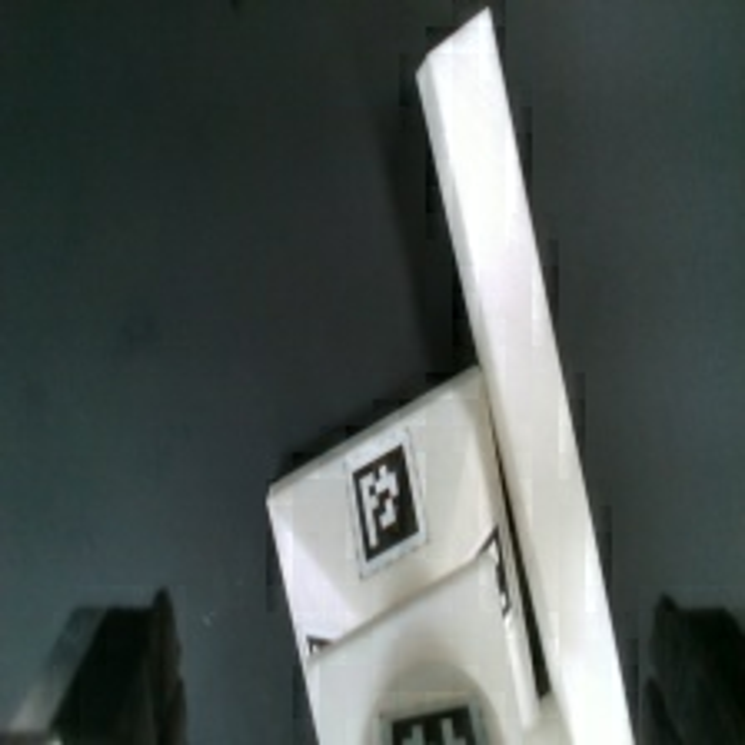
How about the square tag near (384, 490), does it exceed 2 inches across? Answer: no
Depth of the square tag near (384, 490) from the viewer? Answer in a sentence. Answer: It's roughly 7.5 inches from the lens.
